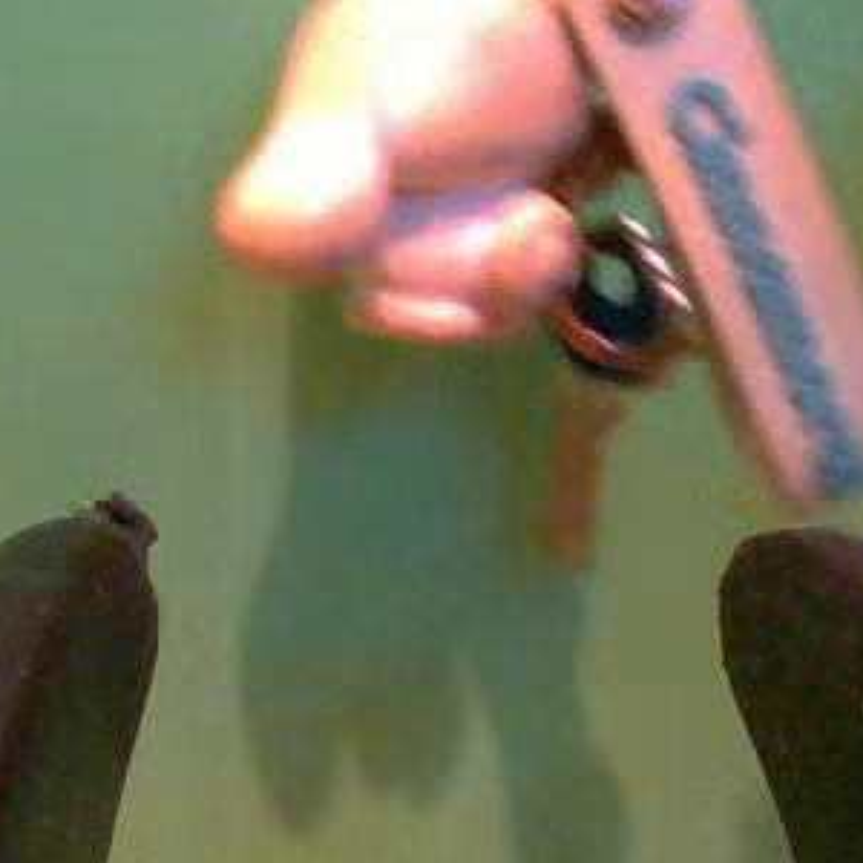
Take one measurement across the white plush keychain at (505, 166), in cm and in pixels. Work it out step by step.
True size ~ 5.4 cm
Opposite edges: (236, 254), (781, 78)
Size in pixels = sqrt((781 - 236)**2 + (254 - 78)**2) = 573 px
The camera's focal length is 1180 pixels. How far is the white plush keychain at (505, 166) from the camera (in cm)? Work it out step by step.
Distance from the camera = focal length * true size / size in pixels = 1180 * 5.4 / 573 = 11.1 cm
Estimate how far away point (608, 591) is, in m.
0.182
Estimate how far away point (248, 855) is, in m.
0.183
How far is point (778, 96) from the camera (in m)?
0.110
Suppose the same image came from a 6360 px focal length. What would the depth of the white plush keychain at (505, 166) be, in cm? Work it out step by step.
Distance from the camera = focal length * true size / size in pixels = 6360 * 5.4 / 573 = 59.9 cm
